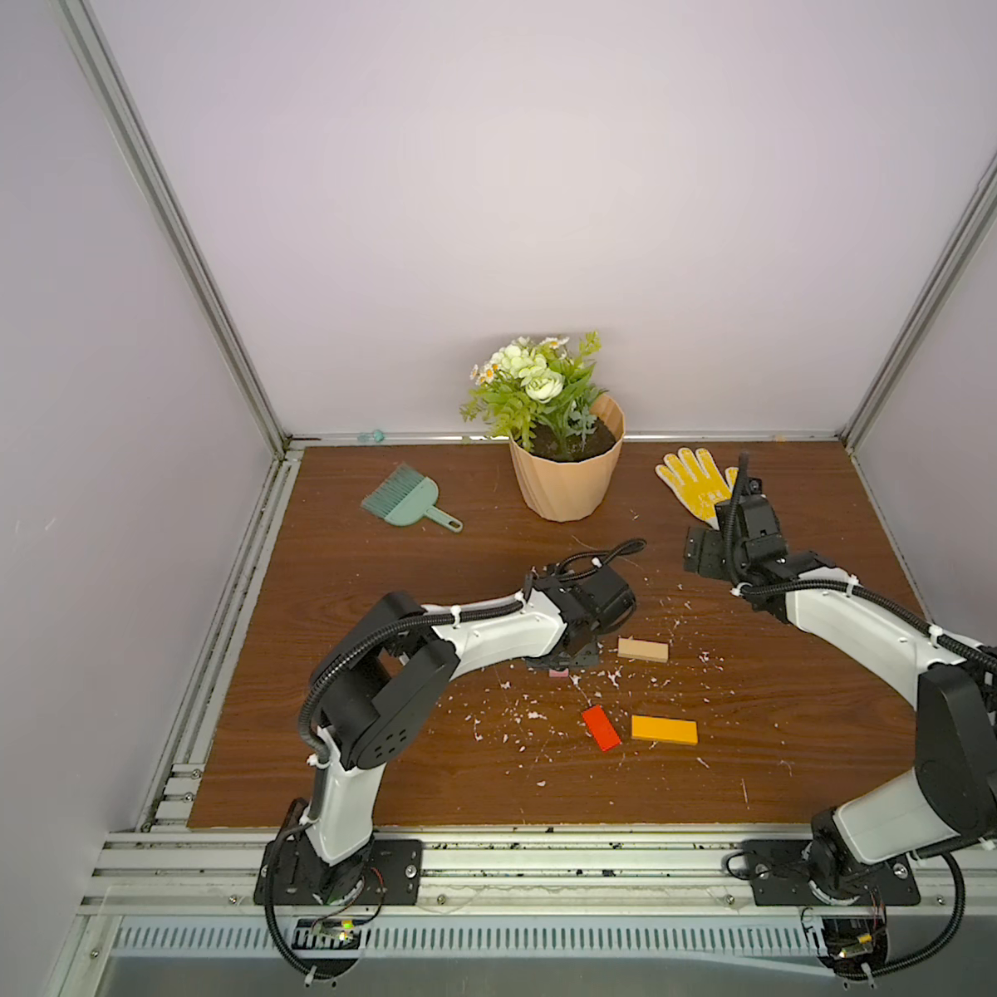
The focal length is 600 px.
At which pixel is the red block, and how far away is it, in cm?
(601, 726), 86.1 cm
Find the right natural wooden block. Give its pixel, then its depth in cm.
(648, 650), 93.2 cm
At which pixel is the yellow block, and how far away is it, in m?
(660, 728), 0.857 m
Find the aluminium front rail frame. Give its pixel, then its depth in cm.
(470, 876), 76.6 cm
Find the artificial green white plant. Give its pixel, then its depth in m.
(550, 402), 0.876 m
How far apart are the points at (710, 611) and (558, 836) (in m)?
0.41
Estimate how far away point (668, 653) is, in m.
0.92
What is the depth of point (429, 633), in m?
0.53
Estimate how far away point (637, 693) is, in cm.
90.0
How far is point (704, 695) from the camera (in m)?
0.90
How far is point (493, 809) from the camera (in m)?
0.80
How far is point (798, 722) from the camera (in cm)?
87.1
